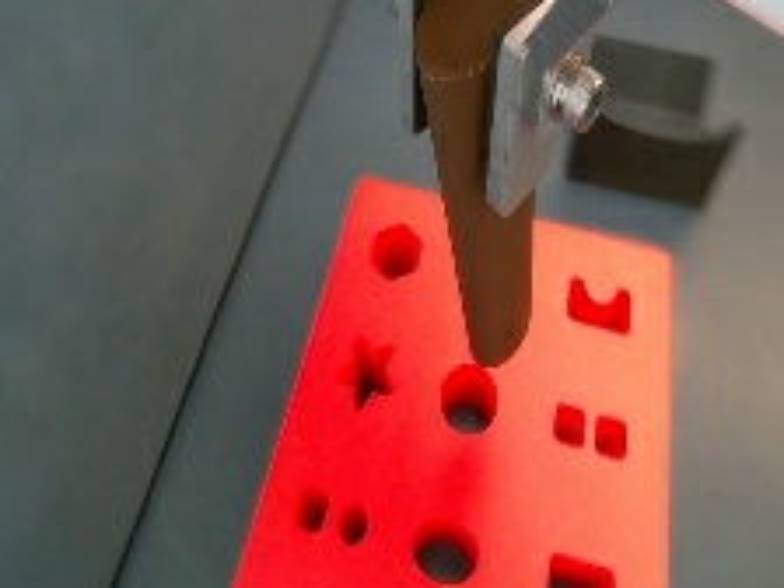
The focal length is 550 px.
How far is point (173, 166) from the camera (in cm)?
40.5
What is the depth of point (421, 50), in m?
0.124
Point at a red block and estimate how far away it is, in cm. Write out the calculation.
Position in the image: (428, 512)
Endpoints: (292, 405), (666, 495)
Apparent size = √((666 − 292)² + (495 − 405)²) = 385 px
Physical size ≈ 22.5 cm
Distance = focal length × physical size / apparent size = 550 × 22.5 / 385 = 32.1 cm
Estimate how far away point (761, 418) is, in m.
0.382
